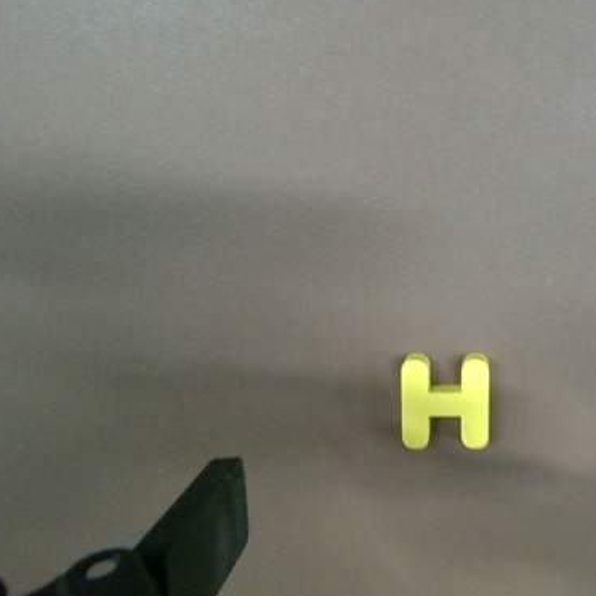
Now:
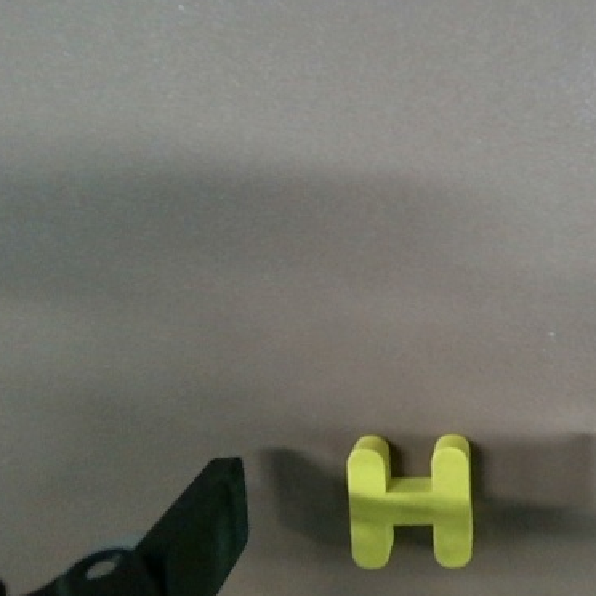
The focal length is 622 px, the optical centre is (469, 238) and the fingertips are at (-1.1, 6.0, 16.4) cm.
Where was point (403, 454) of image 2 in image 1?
[439, 367]
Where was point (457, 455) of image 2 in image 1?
[480, 366]
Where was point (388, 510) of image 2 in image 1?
[428, 405]
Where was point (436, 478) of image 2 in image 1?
[464, 384]
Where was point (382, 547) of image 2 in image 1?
[422, 432]
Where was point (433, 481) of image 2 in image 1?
[462, 386]
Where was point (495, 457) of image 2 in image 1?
[509, 369]
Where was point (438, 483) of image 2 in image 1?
[465, 387]
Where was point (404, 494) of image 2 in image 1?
[441, 394]
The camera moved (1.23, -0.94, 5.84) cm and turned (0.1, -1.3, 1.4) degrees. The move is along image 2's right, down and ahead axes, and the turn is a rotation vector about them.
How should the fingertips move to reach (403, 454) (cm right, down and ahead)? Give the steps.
Match in image 1: (439, 367)
Lens distortion: small
Without the rotation = (439, 367) rotated by (-0.1, 1.3, -1.4) degrees = (456, 369)
Disparity in y = 369 - 454 = -85 px
Pixels from centre = 369 - 238 = 131 px
Depth = (focal length * move down - pixels from centre * move ahead) / disparity = (622 * (-0.94) - 131 * 5.84) / (-85) = (-584.68 - 765.04) / (-85) = -1349.72 / (-85) = 15.9 cm
Right of the camera = (x - centre x) * depth / focal length = (403 - 469) * 15.9 / 622 = -1.7 cm
Down from the camera = (y - centre y) * depth / focal length = (454 - 238) * 15.9 / 622 = 5.5 cm
From the fingertips = (right, down, depth) - fingertips = (-1.7, 5.5, 15.9) - (-1.1, 6.0, 16.4) = (-0.6, -0.5, -0.5) cm
If I closed now, would that point be between the fingertips? yes
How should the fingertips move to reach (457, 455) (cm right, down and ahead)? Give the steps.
Match in image 1: (480, 366)
Lens distortion: small
Without the rotation = (480, 366) rotated by (-0.1, 1.3, -1.4) degrees = (497, 367)
Disparity in y = 367 - 455 = -88 px
Pixels from centre = 367 - 238 = 129 px
Depth = (focal length * move down - pixels from centre * move ahead) / disparity = (622 * (-0.94) - 129 * 5.84) / (-88) = (-584.68 - 753.36) / (-88) = -1338.04 / (-88) = 15.2 cm
Right of the camera = (x - centre x) * depth / focal length = (457 - 469) * 15.2 / 622 = -0.3 cm
Down from the camera = (y - centre y) * depth / focal length = (455 - 238) * 15.2 / 622 = 5.3 cm
From the fingertips = (right, down, depth) - fingertips = (-0.3, 5.3, 15.2) - (-1.1, 6.0, 16.4) = (0.8, -0.7, -1.2) cm
If I closed now, would that point be between the fingertips? yes
